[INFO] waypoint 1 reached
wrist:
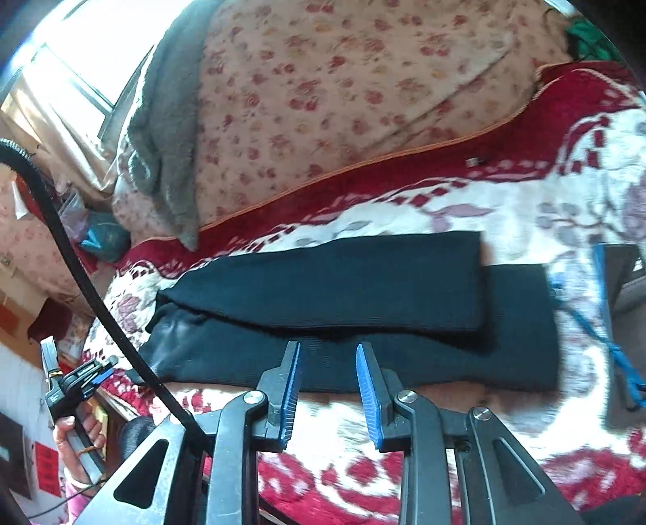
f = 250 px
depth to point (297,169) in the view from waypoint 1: 426 millimetres.
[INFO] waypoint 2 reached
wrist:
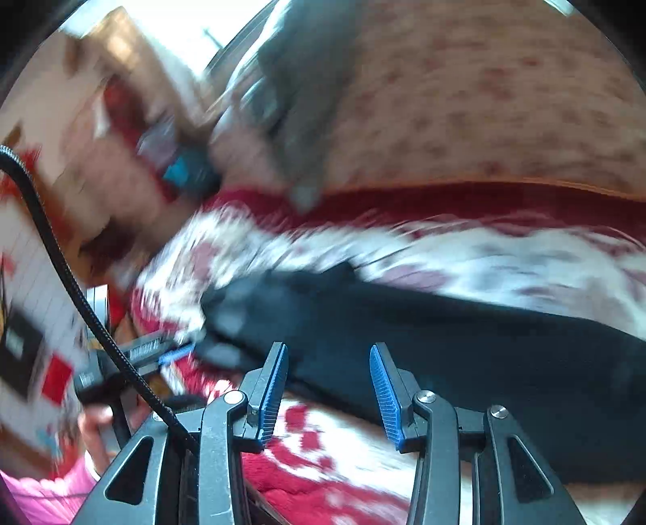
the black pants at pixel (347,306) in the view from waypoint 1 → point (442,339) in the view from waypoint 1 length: 85 millimetres.
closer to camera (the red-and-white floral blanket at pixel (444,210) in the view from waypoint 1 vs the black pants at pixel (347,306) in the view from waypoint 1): The black pants.
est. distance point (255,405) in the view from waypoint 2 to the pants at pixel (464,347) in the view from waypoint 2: 152 millimetres.
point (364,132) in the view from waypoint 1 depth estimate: 351 millimetres.
